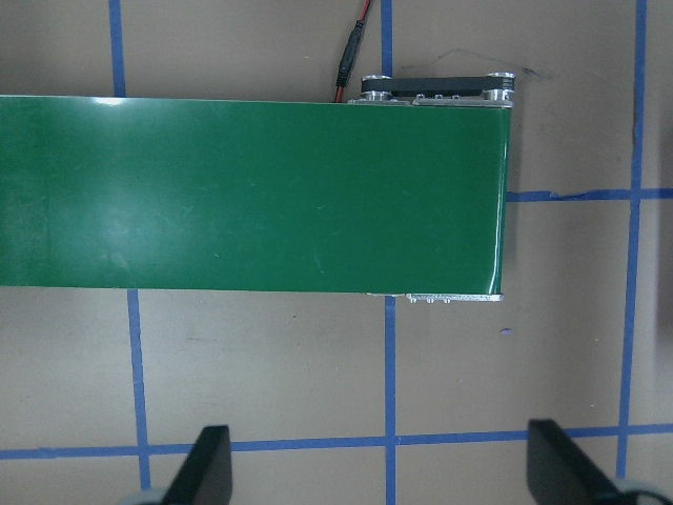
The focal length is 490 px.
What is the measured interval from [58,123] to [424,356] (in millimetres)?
378

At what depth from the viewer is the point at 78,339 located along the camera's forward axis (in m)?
0.462

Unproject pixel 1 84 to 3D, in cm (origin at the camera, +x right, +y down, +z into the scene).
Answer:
(-30.5, -14.7, 43.1)

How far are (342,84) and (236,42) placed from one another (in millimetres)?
102

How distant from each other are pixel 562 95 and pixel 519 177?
0.084 metres

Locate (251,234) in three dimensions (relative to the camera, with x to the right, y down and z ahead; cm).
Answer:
(-7.4, -1.2, 39.4)

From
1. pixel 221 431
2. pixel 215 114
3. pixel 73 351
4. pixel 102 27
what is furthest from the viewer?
pixel 73 351

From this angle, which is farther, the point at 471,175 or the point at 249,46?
the point at 249,46

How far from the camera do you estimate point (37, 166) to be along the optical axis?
1.257 feet

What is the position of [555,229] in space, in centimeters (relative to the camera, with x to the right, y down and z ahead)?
(20.5, -1.9, 46.8)

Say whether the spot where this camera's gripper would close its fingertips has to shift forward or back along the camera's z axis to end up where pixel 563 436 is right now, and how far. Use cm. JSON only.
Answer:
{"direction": "back", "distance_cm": 2.8}

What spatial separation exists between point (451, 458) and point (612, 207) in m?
0.294

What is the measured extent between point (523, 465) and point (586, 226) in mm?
250

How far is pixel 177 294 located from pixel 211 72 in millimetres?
207

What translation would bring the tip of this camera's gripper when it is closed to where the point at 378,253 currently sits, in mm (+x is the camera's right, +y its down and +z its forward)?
(18, -57, 239)

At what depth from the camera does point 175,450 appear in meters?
0.481

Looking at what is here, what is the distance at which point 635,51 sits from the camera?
1.474ft

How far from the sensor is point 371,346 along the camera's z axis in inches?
18.71

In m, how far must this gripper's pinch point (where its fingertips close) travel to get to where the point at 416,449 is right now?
0.366

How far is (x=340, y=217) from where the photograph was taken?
15.52 inches

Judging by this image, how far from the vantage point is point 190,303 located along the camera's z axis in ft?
1.520

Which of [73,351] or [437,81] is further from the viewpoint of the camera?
[73,351]

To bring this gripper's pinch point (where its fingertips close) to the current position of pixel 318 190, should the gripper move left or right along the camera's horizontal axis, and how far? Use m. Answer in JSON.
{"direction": "left", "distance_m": 0.031}

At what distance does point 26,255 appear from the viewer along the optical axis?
0.391 m

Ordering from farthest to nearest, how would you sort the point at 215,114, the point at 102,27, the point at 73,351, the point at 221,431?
the point at 73,351
the point at 102,27
the point at 215,114
the point at 221,431

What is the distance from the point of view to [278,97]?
0.442 meters

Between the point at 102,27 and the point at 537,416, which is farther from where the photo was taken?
the point at 537,416
